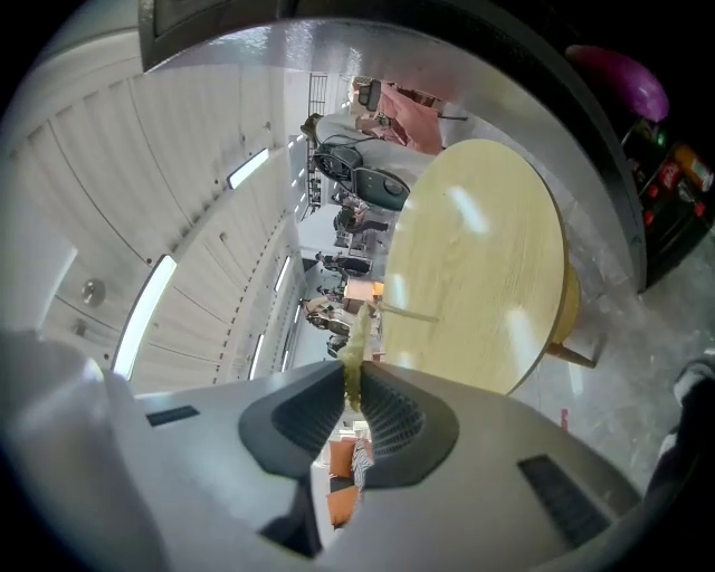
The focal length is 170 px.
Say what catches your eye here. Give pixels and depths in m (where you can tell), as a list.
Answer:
- table (480, 269): 0.205 m
- food (354, 361)

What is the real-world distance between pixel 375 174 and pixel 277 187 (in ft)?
11.949

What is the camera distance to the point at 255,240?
3213 mm

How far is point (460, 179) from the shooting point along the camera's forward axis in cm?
25.7

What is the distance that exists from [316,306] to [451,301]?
2980 mm

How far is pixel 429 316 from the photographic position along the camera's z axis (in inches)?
12.57

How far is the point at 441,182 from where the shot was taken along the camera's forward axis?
322 mm

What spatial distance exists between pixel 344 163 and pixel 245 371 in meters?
4.491

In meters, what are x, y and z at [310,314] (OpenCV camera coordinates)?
(-0.861, 0.657, 3.001)

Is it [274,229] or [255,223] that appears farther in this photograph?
[274,229]

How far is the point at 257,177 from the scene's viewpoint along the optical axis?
2696mm

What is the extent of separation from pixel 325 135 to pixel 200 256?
2.187m

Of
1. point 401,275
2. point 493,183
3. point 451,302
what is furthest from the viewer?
point 401,275

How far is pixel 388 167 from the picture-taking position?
1.064 metres

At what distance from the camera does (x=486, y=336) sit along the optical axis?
17.7 cm

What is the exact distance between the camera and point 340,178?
1.190 m

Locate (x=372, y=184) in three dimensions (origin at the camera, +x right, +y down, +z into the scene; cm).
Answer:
(11.4, -67.4, 111.1)

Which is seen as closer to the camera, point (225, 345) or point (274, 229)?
point (225, 345)
